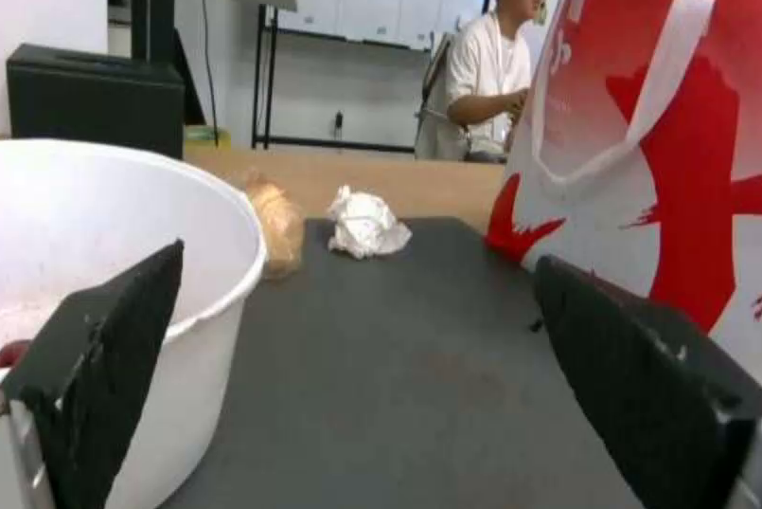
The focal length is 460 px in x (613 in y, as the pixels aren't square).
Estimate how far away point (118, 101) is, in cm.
58.1
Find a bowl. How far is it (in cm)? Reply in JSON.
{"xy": [58, 213], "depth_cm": 32.2}
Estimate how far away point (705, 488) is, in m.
0.07
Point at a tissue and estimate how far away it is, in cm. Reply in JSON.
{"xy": [366, 222], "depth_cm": 50.4}
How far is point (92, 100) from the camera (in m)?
0.57
